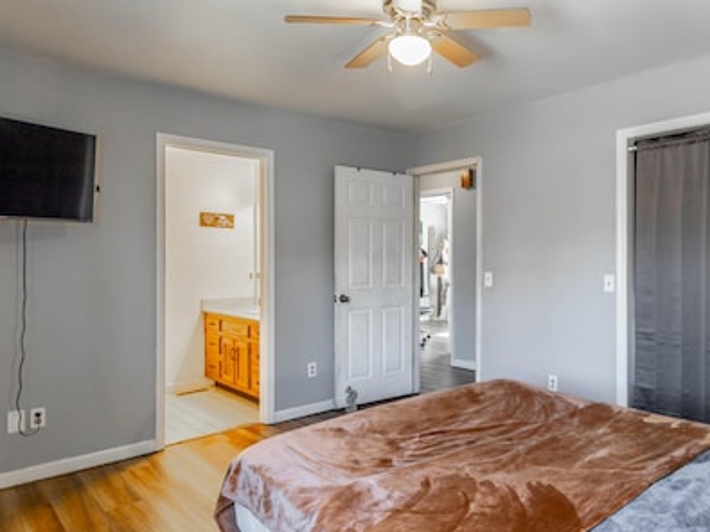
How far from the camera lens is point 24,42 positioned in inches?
125

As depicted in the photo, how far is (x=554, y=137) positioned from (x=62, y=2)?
2931mm

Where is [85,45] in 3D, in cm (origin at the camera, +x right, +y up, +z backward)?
(-143, 119, -314)

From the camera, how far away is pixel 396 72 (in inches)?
131

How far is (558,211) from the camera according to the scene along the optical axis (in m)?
3.62

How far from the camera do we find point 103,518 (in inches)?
112

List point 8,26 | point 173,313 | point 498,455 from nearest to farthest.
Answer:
point 498,455 → point 8,26 → point 173,313

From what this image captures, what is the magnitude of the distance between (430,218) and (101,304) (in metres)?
6.97

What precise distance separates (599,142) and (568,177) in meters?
0.31

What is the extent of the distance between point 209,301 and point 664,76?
4575mm

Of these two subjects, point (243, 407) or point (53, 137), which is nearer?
point (53, 137)

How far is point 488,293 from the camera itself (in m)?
4.15

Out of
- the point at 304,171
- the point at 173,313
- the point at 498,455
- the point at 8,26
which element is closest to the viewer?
the point at 498,455

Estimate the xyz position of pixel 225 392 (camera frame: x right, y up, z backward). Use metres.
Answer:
(-1.20, -1.22, -5.26)

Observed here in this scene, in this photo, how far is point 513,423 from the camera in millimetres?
2061

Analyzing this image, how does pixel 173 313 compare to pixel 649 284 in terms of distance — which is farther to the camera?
pixel 173 313

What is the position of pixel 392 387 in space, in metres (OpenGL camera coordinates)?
(0.37, -1.11, -4.80)

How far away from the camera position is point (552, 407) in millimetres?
2220

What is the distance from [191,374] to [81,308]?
2.17m

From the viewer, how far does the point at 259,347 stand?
4544 mm

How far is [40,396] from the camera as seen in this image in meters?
3.43

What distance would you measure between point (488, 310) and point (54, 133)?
3.05 m

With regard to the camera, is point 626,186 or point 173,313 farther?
point 173,313
